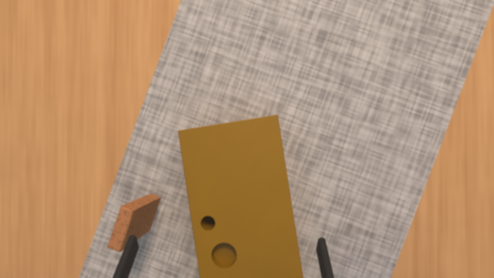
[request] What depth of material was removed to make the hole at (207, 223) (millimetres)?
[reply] 18 mm
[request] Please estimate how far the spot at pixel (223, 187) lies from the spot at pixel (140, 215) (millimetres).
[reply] 54 mm
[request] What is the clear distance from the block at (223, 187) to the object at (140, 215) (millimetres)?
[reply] 25 mm
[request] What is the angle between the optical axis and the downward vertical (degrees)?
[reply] 4°
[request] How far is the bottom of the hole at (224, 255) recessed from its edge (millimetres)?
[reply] 8 mm
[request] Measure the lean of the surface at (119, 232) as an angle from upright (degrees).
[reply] 90°
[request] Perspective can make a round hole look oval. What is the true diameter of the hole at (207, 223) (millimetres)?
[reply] 10 mm
